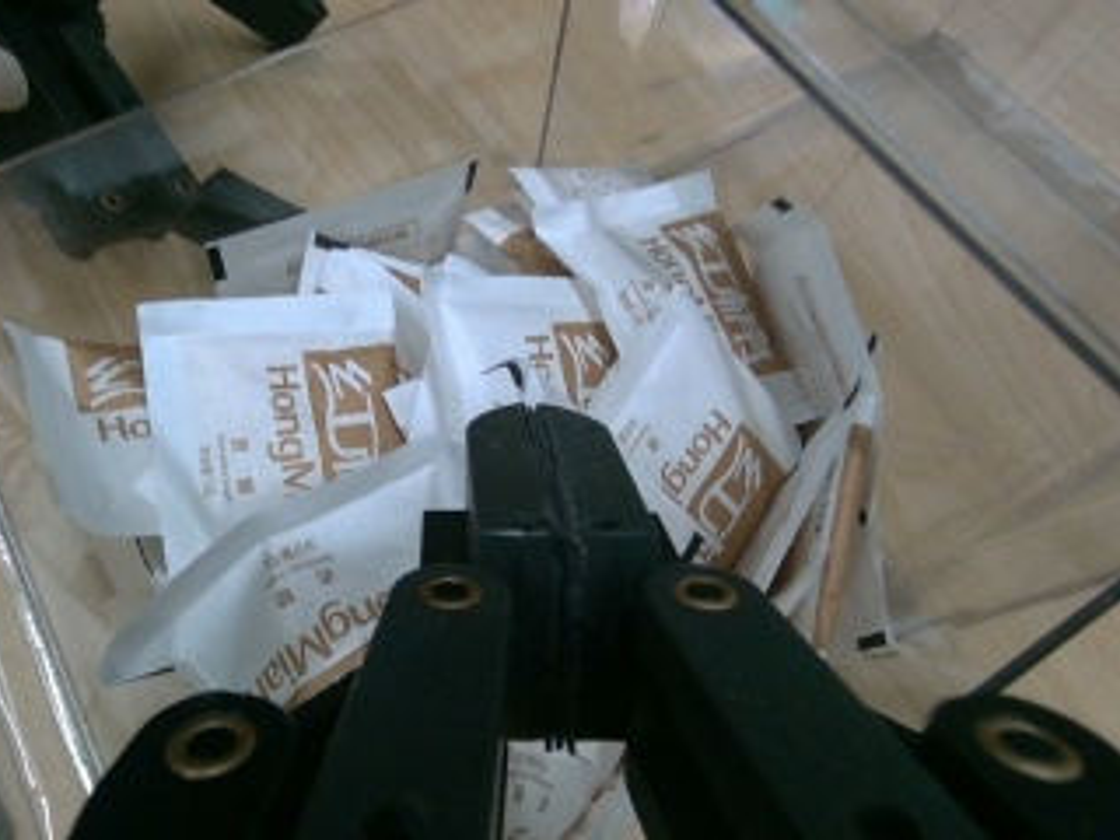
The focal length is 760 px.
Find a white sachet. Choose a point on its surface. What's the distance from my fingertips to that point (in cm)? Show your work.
Where the fingertips would meet: at (524, 463), depth ≈ 11.2 cm
White sachet: at (267, 386), depth ≈ 14.6 cm
Forward = object depth - fingertip depth = 14.6 - 11.2 = 3.4 cm
Right of the fingertips ≈ -4.6 cm
Down from the fingertips ≈ -1.3 cm
Total distance = √(forward² + right² + down²) = √(3.4² + (-4.6)² + (-1.3)²) = 5.9 cm
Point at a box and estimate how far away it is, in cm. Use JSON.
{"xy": [1065, 131], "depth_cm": 26.9}
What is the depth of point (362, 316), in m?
0.156
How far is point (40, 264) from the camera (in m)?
0.147
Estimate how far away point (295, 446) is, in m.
0.142
